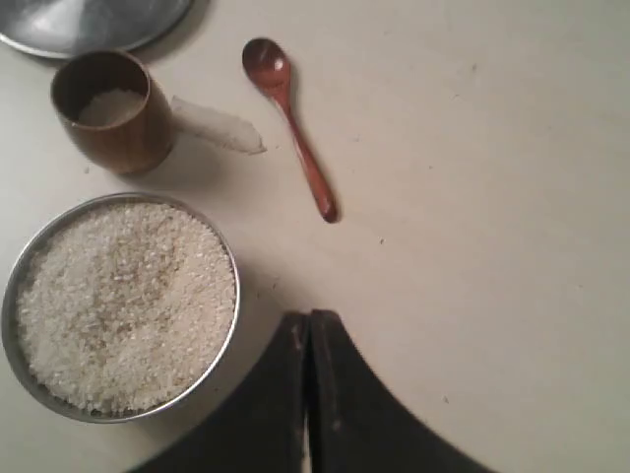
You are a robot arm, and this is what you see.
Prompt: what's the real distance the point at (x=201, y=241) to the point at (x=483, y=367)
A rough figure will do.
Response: It comes to 0.22 metres.

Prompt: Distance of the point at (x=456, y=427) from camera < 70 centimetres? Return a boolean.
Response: true

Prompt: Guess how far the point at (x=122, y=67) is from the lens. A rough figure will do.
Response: The camera is 0.35 metres from the point at (x=122, y=67).

